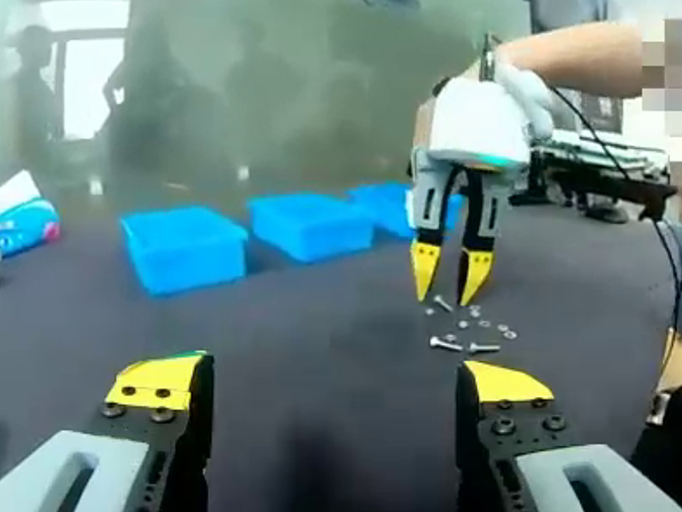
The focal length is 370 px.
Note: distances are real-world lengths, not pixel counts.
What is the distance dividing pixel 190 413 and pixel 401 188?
25.31 inches

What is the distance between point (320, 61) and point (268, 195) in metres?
0.31

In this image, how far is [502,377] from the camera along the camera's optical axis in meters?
0.10

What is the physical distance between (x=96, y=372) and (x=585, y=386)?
1.113 ft

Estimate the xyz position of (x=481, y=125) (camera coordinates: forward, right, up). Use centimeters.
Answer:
(21.4, 9.1, 8.2)

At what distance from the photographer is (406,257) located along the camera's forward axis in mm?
462

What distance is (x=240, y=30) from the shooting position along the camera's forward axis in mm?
595

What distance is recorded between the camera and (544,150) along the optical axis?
2.422ft

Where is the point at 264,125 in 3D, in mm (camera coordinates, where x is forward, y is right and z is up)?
(695, -154, 258)

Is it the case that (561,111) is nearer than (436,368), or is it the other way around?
(436,368)

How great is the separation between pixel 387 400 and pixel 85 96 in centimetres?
63.5

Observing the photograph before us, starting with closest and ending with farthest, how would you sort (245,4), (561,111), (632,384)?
(632,384), (245,4), (561,111)

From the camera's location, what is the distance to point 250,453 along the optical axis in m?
0.17

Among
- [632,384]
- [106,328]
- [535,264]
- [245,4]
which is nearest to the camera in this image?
[632,384]

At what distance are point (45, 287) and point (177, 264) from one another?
179 millimetres

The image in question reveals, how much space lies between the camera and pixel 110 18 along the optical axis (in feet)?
1.46

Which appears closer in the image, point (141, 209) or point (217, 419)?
point (217, 419)

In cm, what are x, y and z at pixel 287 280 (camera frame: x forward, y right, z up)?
(39.2, -5.7, -2.6)

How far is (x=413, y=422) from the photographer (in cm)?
19.5

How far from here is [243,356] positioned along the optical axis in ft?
0.84

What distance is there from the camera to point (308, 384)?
229mm

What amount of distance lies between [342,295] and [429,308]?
84mm

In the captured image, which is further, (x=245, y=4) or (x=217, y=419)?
(x=245, y=4)
